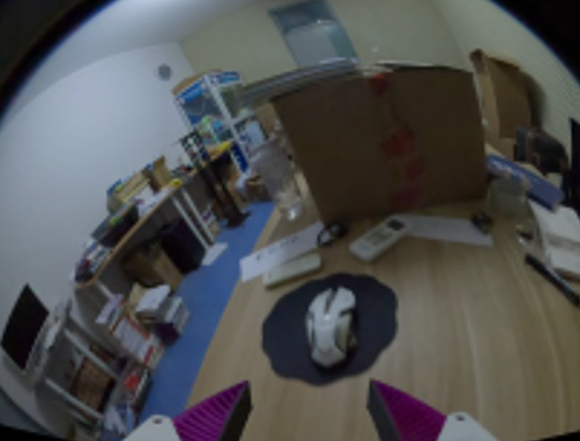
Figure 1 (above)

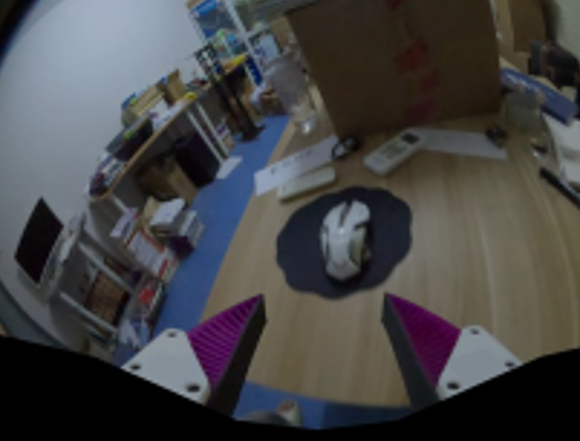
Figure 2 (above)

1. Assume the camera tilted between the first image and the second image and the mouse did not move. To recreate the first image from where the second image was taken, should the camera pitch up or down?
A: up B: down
A
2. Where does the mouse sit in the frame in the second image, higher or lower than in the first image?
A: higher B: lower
A
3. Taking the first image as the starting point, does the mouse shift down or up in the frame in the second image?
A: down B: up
B
